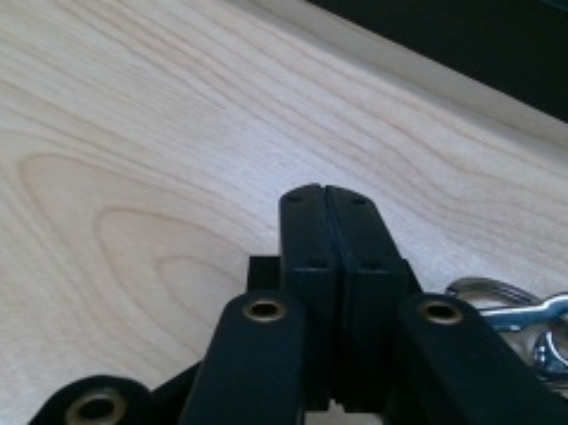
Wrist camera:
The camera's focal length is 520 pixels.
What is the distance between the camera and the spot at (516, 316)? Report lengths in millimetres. about 96 mm
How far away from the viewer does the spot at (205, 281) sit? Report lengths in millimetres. about 119 mm
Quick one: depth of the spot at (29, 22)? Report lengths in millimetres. about 165 mm
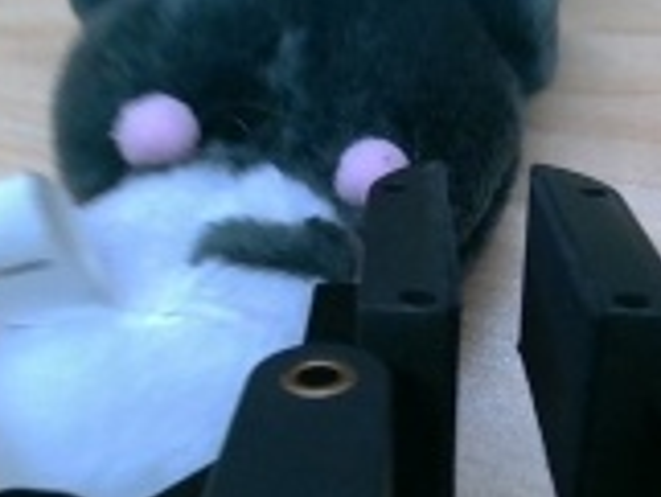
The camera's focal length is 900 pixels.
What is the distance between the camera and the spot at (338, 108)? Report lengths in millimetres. about 125 mm
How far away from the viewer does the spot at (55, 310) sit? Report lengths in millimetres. about 99 mm
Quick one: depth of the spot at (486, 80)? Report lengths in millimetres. about 137 mm
